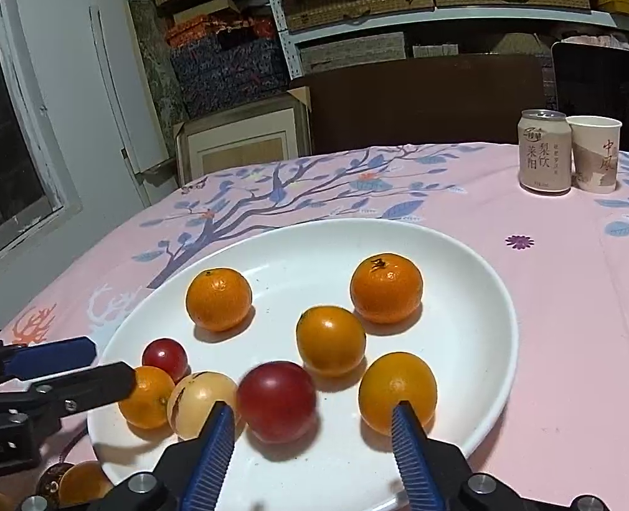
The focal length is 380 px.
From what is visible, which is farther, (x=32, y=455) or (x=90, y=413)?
(x=90, y=413)

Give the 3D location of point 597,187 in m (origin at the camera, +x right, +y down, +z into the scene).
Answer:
(0.328, -0.094, 0.356)

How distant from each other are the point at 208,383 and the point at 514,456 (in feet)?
0.501

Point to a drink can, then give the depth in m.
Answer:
(544, 152), 0.357 m

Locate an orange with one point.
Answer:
(398, 392)

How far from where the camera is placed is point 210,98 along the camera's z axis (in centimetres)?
161.2

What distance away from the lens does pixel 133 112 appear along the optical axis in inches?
57.58

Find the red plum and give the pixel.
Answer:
[276, 401]

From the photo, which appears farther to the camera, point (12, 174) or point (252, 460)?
point (12, 174)

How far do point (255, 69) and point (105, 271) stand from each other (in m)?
1.306

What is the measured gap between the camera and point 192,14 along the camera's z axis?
146.1cm

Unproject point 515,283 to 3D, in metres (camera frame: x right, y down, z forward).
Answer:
(0.148, 0.016, 0.255)

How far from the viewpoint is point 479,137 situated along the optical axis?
3.834 feet

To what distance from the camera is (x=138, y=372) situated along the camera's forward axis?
0.624 ft

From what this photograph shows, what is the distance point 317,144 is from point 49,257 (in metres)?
1.090

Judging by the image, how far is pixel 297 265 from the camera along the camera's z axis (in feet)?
1.030

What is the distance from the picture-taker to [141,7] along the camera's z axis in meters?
1.372

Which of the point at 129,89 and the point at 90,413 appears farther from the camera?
the point at 129,89

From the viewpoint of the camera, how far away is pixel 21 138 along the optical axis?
1.109m

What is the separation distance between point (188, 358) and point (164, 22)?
1.858m
